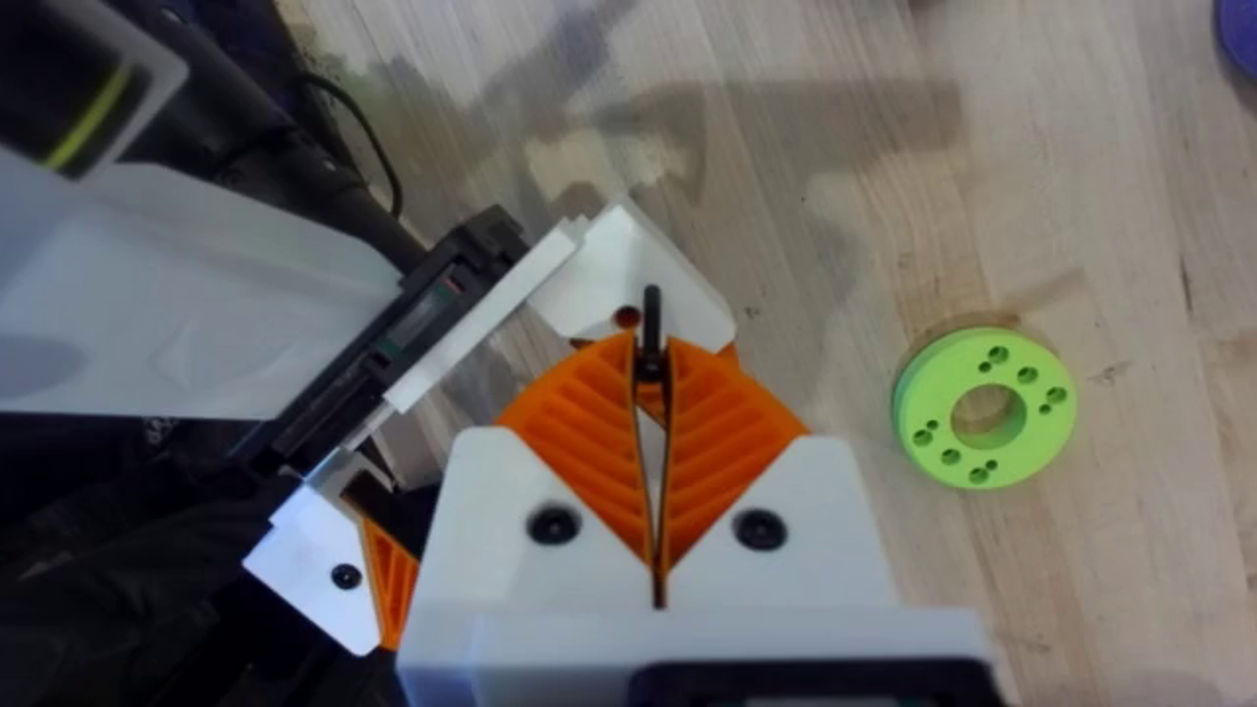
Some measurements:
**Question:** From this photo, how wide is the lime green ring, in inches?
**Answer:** 3 inches.

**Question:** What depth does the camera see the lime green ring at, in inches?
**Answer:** 15 inches.

